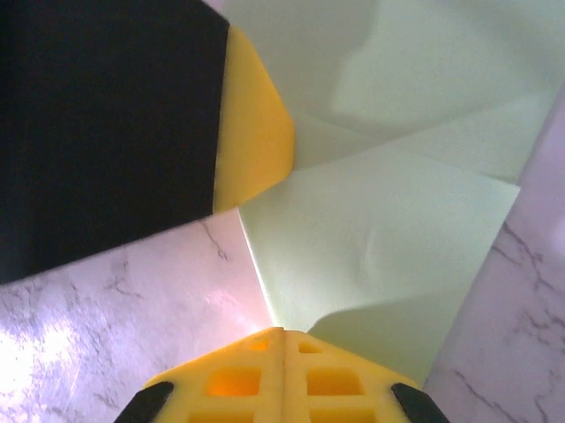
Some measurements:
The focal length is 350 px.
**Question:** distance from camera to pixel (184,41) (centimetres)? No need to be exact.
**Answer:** 6cm

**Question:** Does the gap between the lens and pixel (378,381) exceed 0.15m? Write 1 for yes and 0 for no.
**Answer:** 0

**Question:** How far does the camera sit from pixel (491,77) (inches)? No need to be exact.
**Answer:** 3in

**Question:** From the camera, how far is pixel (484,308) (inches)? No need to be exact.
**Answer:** 3in

